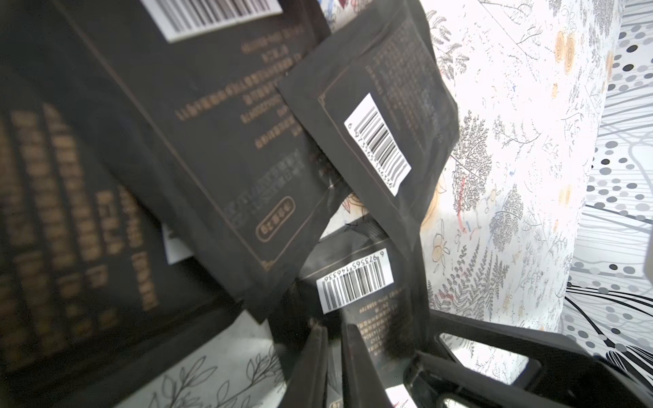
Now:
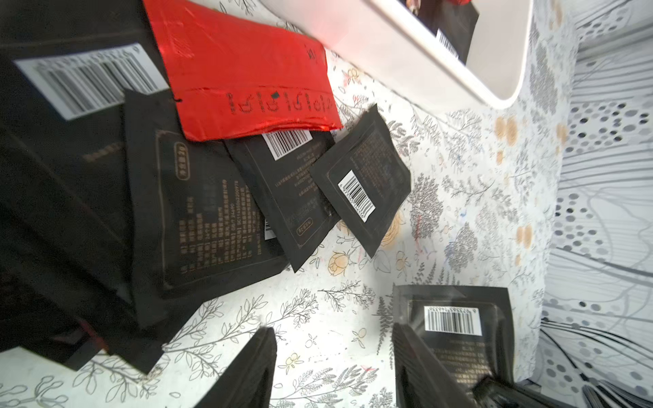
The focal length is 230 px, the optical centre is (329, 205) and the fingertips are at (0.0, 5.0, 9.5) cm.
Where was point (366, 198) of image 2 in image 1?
[396, 151]
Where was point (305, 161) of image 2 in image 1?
[267, 62]
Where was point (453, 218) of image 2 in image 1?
[501, 179]
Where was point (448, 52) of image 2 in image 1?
out of view
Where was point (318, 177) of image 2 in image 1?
[302, 105]
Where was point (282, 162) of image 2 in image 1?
[197, 53]
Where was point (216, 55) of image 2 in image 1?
out of view
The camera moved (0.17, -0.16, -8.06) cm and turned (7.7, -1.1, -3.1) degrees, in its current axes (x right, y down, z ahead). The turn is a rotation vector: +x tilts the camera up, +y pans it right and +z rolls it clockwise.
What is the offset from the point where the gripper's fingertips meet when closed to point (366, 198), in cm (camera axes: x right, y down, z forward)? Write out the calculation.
Match in image 1: (396, 151)
Lens distortion: small
Corrected for the turn = (396, 151) rotated by (-7.7, 1.1, 3.1) degrees = (401, 186)
Shift in x = 401 − 366 = 35 px
Pixels from centre = 401 − 329 = 72 px
Depth = (focal length × move right − pixels from centre × move ahead) / shift = (230 × 0.17 − 72 × (-8.06)) / 35 = (39.1 − (-580.32)) / 35 = 619.42 / 35 = 17.7 cm
Right of the camera = (x − centre x) × depth / focal length = (366 − 329) × 17.7 / 230 = 2.8 cm
Down from the camera = (y − centre y) × depth / focal length = (198 − 205) × 17.7 / 230 = -0.5 cm
From the fingertips = (right, down, depth) − fingertips = (2.8, -0.5, 17.7) − (0.0, 5.0, 9.5) = (2.8, -5.5, 8.2) cm
Between the fingers? no
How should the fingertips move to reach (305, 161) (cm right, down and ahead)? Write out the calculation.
Match in image 1: (267, 62)
Lens distortion: small
Corrected for the turn = (267, 62) rotated by (-7.7, 1.1, 3.1) degrees = (282, 100)
Shift in y = 100 − 161 = -61 px
Pixels from centre = 100 − 205 = -105 px
Depth = (focal length × move down − pixels from centre × move ahead) / shift = (230 × (-0.16) − (-105) × (-8.06)) / (-61) = (-36.8 − 846.3) / (-61) = -883.1 / (-61) = 14.5 cm
Right of the camera ≈ -1.5 cm
Down from the camera ≈ -2.6 cm
From the fingertips = (right, down, depth) − fingertips = (-1.5, -2.6, 14.5) − (0.0, 5.0, 9.5) = (-1.5, -7.6, 5.0) cm
Between the fingers? no
